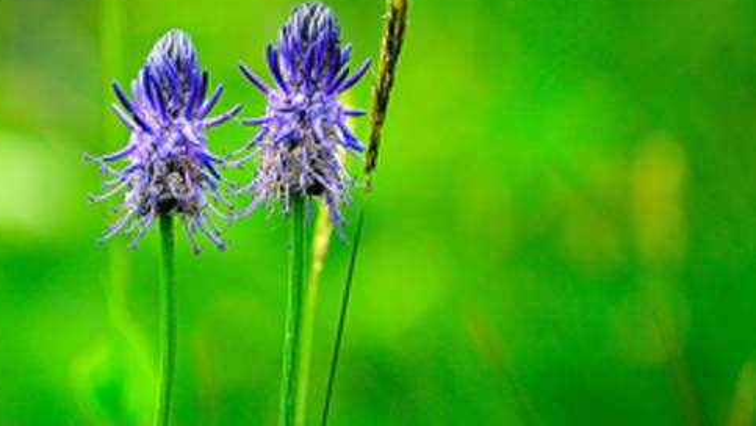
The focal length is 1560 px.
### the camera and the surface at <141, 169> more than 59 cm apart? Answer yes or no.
no

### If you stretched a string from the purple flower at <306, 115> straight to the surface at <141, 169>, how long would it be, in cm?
Looks like 3.6 cm.

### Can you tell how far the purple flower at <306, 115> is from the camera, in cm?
The camera is 31.9 cm from the purple flower at <306, 115>.

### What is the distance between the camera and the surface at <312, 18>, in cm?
It's about 31.5 cm away.

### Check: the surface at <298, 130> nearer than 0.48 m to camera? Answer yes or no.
yes

